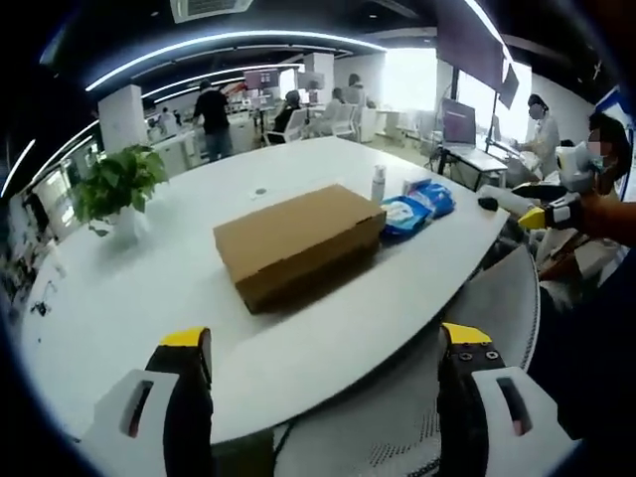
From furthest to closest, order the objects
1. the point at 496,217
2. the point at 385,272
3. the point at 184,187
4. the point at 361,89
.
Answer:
the point at 361,89 > the point at 184,187 > the point at 496,217 > the point at 385,272

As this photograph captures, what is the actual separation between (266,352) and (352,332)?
13.5 cm

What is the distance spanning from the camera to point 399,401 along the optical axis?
199 millimetres

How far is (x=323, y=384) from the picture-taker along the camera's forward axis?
236mm

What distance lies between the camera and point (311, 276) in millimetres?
356

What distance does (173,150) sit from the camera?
226.9 centimetres

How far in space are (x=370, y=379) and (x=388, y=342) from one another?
64 millimetres

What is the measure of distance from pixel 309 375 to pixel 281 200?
496mm

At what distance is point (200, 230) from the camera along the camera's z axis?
0.514 metres

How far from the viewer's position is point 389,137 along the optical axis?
443.8 centimetres

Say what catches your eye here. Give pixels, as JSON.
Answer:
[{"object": "table", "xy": [149, 298]}]

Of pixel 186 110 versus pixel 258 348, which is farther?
pixel 186 110

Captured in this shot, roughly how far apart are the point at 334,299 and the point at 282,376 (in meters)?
0.157

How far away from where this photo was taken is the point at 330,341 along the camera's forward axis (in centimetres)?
28.9

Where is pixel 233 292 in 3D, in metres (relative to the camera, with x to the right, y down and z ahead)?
(-0.174, 0.105, 0.357)

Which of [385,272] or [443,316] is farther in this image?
[385,272]

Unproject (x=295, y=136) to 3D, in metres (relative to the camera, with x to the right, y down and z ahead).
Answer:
(-0.421, -1.398, 2.685)

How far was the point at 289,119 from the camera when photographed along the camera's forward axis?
7.717 feet
